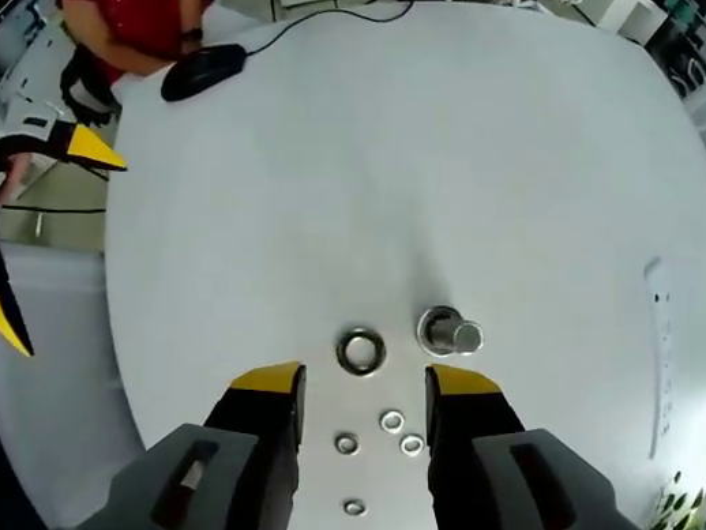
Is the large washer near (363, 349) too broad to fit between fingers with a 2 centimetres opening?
yes

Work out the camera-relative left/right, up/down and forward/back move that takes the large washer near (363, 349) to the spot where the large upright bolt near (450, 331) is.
right: 5 centimetres; up: 3 centimetres; back: 5 centimetres

